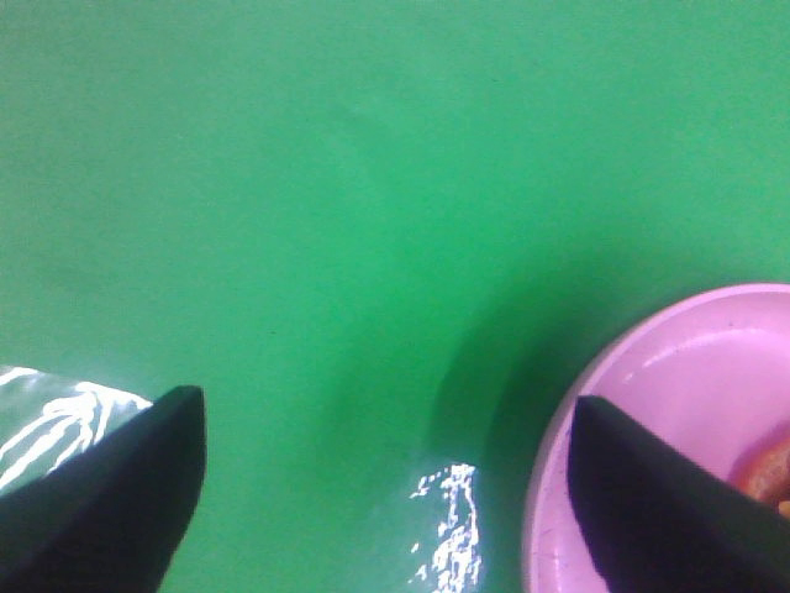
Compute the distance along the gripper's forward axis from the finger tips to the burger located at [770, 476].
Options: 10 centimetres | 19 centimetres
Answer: 10 centimetres
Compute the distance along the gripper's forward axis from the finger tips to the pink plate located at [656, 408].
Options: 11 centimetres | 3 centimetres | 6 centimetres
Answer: 11 centimetres
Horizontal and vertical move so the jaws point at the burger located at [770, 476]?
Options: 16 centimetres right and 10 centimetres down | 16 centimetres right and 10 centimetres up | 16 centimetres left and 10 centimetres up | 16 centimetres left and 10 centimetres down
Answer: 16 centimetres right and 10 centimetres down
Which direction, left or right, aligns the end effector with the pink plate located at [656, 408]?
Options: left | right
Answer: right
